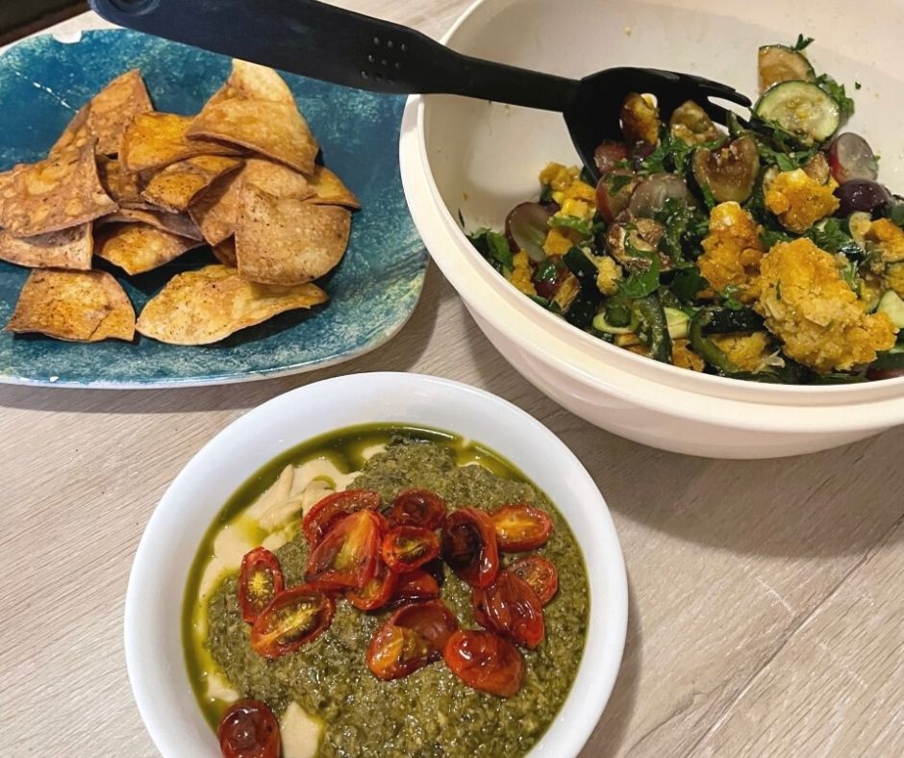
> how far away is the sliced cucumber at (x=800, y=110) from the camera in this shot
Its depth is about 488 millimeters.
> Out of the surface at (x=8, y=191) and the halved cherry tomato at (x=411, y=640), which is closer in?
The halved cherry tomato at (x=411, y=640) is closest.
> Between the surface at (x=439, y=569) and the baked tortilla chip at (x=216, y=306), which is further from where the shot was taken?
It's the baked tortilla chip at (x=216, y=306).
> How far is the surface at (x=348, y=442) from where the picture was taken?
437 millimeters from the camera.
> depth of the surface at (x=653, y=117)
It's 488 millimeters away.
> Kindly provide the distance between the surface at (x=348, y=442) and the baked tortilla chip at (x=216, y=306).
Estimated: 88 millimeters.
